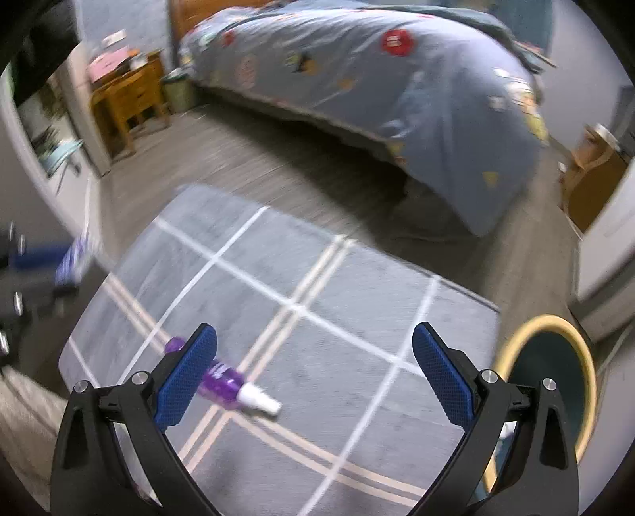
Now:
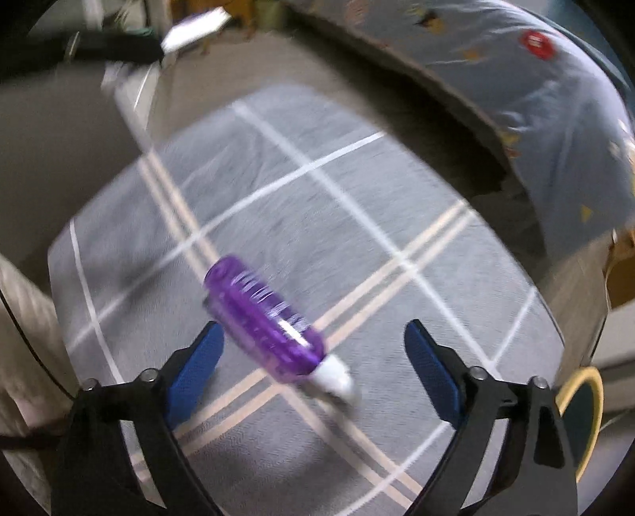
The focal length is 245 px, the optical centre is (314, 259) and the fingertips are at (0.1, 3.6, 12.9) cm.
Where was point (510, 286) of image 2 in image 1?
[403, 288]
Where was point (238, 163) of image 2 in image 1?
[168, 270]
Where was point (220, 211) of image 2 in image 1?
[165, 308]
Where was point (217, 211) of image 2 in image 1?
[164, 309]
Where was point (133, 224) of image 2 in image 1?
[114, 330]
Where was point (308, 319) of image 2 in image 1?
[231, 365]
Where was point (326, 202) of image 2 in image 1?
[230, 281]
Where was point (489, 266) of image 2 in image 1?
[375, 280]
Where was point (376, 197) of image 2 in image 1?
[264, 264]
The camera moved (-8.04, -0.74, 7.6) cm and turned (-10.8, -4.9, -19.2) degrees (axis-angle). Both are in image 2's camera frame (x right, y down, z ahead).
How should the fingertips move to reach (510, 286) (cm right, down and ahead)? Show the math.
In image 1: (403, 288)
Lens distortion: too large to triangulate
Depth by eye ≈ 18.6 cm
Right of the camera ≈ 19.7 cm
Down from the camera ≈ 2.7 cm
Offset = (right, down, depth) - fingertips = (19.7, 2.7, 18.6) - (0.1, 3.6, 12.9) = (19.6, -0.9, 5.7) cm
Between the fingers? no
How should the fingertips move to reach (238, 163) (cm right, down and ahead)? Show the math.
In image 1: (168, 270)
Lens distortion: too large to triangulate
Depth by eye ≈ 21.3 cm
Right of the camera ≈ -7.3 cm
Down from the camera ≈ -9.2 cm
Offset = (right, down, depth) - fingertips = (-7.3, -9.2, 21.3) - (0.1, 3.6, 12.9) = (-7.4, -12.8, 8.4) cm
Between the fingers? no
